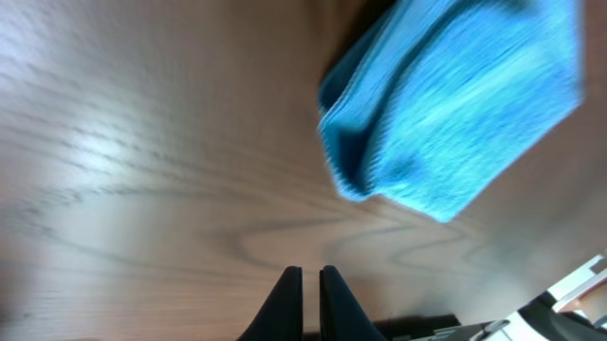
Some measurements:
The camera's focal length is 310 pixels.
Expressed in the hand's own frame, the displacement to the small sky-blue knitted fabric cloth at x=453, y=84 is 2.9 inches right, 1.7 inches up and 3.3 inches forward.
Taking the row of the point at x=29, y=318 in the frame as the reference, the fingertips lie above it.
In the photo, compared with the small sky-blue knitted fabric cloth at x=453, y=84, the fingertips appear lower.
